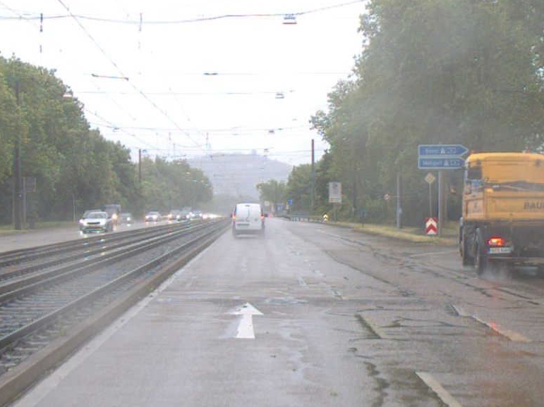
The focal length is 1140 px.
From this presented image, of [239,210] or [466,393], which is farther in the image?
[239,210]

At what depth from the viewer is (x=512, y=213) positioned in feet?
84.6

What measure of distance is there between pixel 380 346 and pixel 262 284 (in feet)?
35.4

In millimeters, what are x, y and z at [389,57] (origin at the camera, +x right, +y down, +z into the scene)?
(6736, -7962, 65012)

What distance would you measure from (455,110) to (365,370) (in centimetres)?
5622

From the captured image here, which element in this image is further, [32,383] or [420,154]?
[420,154]

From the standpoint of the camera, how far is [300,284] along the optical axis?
23832mm

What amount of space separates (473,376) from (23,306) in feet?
37.7

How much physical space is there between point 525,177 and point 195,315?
16278mm

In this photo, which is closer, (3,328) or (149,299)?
(3,328)

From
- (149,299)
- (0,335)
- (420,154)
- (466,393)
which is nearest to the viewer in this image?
(466,393)

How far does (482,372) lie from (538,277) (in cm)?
1608

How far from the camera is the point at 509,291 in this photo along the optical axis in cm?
2148

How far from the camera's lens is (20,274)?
95.0ft

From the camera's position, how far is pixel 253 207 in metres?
60.1

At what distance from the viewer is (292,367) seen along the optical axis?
36.4 ft

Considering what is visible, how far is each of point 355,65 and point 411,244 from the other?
1618 cm

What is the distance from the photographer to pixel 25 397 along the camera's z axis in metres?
9.35

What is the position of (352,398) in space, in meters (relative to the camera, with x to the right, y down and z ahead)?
(0.67, 1.54, 9.40)

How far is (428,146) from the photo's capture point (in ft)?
188

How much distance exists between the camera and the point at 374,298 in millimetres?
19915

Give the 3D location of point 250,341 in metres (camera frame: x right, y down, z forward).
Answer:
(-0.24, 1.53, 13.14)

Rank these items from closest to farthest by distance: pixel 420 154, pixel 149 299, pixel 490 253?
pixel 149 299 < pixel 490 253 < pixel 420 154
